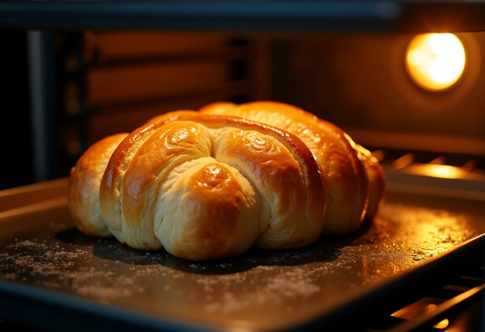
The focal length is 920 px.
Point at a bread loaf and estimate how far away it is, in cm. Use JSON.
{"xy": [206, 186], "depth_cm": 62.9}
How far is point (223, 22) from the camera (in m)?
0.521
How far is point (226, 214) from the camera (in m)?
0.626
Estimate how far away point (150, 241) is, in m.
0.651
